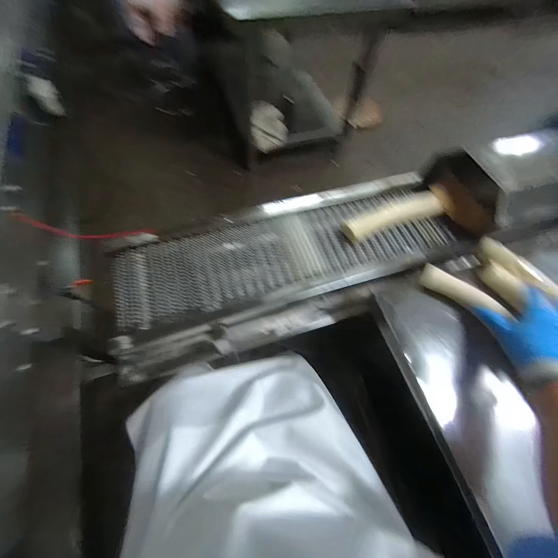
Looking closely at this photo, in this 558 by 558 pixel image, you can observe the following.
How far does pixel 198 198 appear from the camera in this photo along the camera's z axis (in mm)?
1829

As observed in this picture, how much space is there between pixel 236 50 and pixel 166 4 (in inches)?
19.81

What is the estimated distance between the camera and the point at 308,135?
1.686 metres

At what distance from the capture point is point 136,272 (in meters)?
0.491

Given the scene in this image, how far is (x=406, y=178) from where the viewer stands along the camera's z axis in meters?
0.640

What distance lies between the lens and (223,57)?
4.668 ft

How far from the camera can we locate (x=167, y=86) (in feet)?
6.676

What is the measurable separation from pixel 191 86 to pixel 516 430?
2575mm

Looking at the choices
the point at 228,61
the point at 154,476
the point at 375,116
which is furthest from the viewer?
the point at 375,116

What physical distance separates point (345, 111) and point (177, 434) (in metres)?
1.815

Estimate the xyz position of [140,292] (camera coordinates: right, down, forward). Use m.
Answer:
(-0.253, 0.024, 0.477)

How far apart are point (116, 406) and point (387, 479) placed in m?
1.068

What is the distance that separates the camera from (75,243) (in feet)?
3.469

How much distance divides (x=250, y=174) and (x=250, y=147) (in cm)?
16.9

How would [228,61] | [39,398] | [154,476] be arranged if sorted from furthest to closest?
[228,61] > [39,398] > [154,476]

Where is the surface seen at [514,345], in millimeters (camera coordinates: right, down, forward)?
(378, 107, 420)

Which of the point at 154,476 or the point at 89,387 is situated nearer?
the point at 154,476

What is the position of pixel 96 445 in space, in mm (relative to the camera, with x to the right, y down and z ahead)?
(-725, 660, 1042)

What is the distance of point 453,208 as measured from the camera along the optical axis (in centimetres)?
58.9

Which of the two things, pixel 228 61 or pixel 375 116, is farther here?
pixel 375 116

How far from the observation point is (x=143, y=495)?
0.406m

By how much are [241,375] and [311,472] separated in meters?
0.242

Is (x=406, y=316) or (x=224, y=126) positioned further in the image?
(x=224, y=126)
